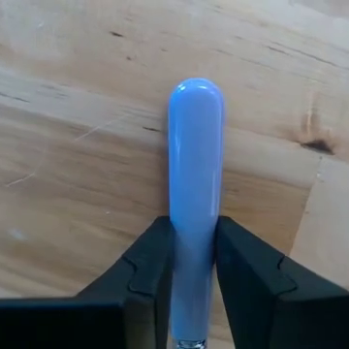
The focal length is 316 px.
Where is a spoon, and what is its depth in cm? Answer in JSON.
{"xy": [194, 175], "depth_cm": 9.5}
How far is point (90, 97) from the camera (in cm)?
10.6
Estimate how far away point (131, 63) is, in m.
0.106
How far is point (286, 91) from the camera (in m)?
0.111
